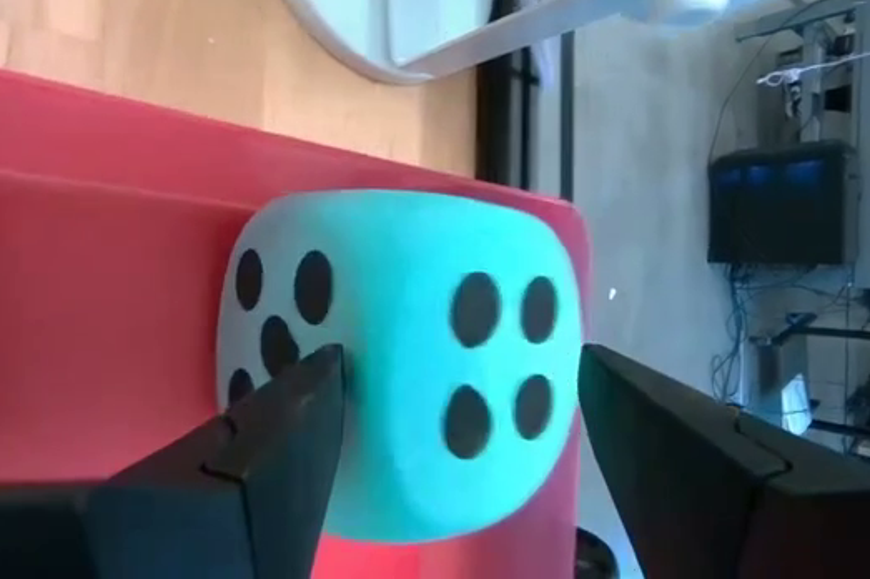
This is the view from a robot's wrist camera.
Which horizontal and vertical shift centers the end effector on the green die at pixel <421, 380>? left 1.0 cm, then down 0.4 cm
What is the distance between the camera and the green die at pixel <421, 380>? 11.2 cm
